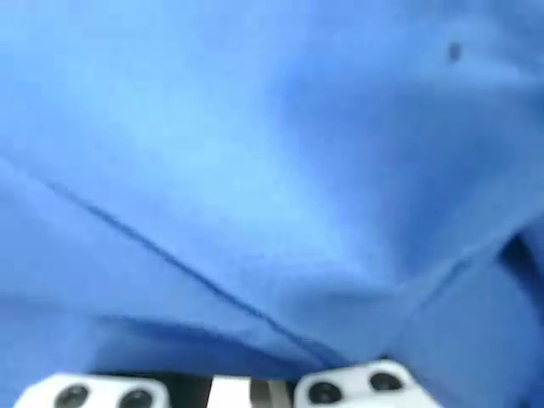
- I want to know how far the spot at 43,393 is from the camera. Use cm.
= 7.2
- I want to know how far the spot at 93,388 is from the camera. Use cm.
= 7.2
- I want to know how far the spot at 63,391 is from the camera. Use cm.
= 7.2
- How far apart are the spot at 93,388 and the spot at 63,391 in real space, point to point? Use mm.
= 6
